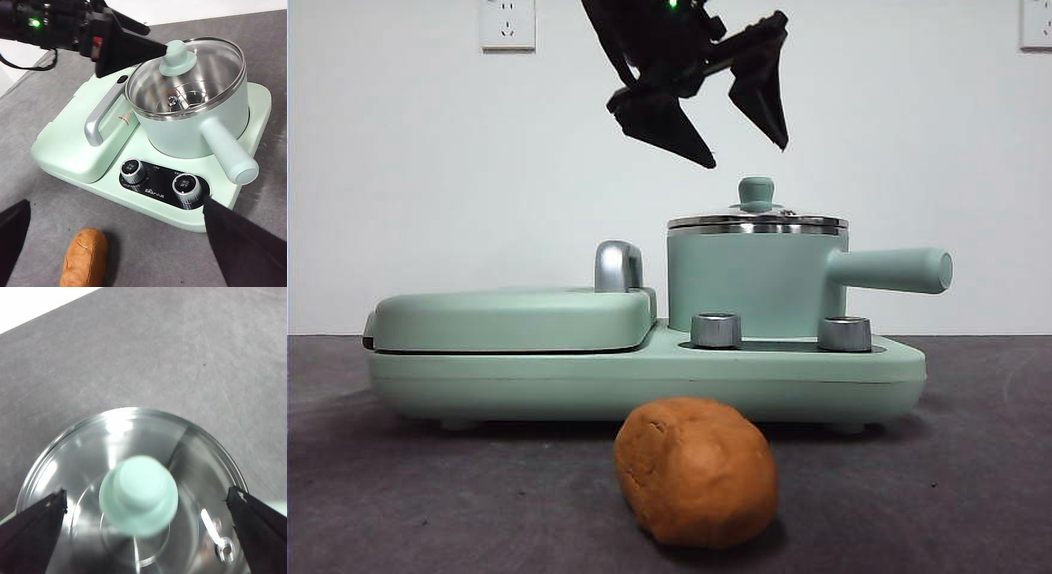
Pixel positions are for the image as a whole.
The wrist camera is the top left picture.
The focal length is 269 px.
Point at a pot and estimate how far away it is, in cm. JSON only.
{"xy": [189, 129], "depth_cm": 33.2}
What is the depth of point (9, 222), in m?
0.102
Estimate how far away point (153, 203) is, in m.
0.356
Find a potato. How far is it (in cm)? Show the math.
Pixel: (85, 258)
Opposite edges: (65, 255), (105, 262)
Apparent size = √((105 - 65)² + (262 - 255)²) = 41 px
Physical size ≈ 5.6 cm
Depth = focal length · physical size / apparent size = 269 · 5.6 / 41 = 36.7 cm
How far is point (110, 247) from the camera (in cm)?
39.9
